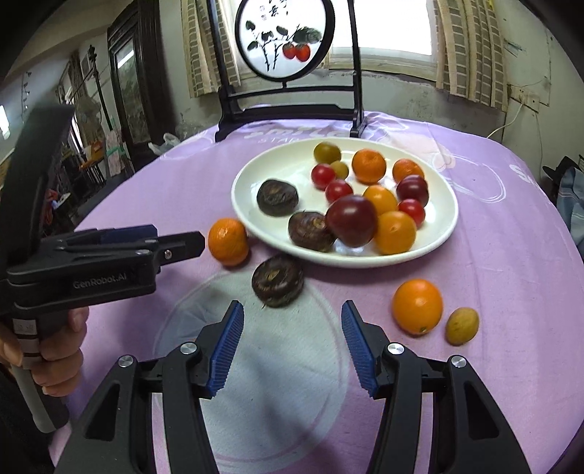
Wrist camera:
> What's the distance to the surface at column 441, row 376 from the camera position?
About 2.4 inches.
> Which one is deeper in the image, the surface at column 274, row 277 or the surface at column 197, row 263?
The surface at column 197, row 263.
> Of the surface at column 231, row 310 and the surface at column 181, row 320, which sits deeper in the scene?
The surface at column 181, row 320.
> Depth-wise, which is further back, the surface at column 163, row 245 or the surface at column 159, row 85?
The surface at column 159, row 85.
> What's the spatial distance between the surface at column 274, row 277 and the surface at column 441, row 376?
About 5.1 inches.
> Quick check: how far is the surface at column 159, row 85 from the surface at column 163, row 245?
About 66.2 inches.
